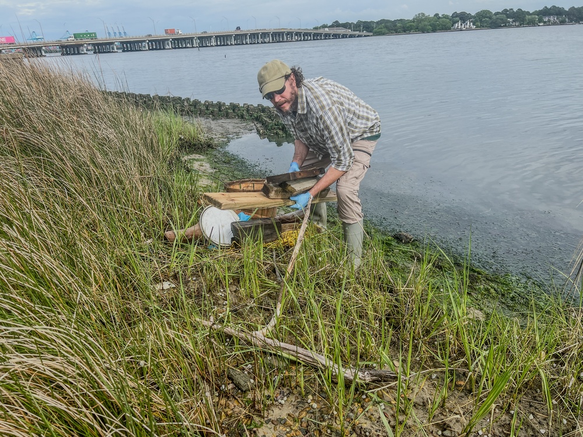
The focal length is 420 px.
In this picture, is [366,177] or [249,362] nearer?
[249,362]

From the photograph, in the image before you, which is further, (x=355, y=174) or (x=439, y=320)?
(x=355, y=174)

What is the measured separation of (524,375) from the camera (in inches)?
99.0

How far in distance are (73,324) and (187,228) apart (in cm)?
223

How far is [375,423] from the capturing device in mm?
2404

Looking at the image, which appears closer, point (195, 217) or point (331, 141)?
point (331, 141)

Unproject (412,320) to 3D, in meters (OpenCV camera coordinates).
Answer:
(0.87, 0.73, 2.99)

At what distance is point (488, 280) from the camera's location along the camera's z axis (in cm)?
443

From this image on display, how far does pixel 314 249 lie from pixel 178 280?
4.17 feet

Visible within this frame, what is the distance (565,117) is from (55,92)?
1275cm

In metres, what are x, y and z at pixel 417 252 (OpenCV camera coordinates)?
(1.50, 0.40, 4.95)

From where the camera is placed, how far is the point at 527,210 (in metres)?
6.32

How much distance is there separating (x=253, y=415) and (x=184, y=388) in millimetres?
425

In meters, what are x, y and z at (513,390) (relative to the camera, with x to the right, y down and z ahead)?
(1.41, 1.10, 2.65)

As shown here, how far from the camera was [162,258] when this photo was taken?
387cm

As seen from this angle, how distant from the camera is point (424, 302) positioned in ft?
11.2

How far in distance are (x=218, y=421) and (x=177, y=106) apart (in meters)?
12.0

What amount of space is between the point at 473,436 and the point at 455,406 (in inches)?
8.3

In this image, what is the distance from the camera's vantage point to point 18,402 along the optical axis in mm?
1722

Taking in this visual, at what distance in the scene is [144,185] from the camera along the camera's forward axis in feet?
14.8

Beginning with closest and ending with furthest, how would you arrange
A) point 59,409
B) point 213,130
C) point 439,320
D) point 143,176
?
point 59,409 → point 439,320 → point 143,176 → point 213,130

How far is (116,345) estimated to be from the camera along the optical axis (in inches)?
95.5

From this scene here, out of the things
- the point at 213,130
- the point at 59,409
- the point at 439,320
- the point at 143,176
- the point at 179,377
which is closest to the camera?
the point at 59,409
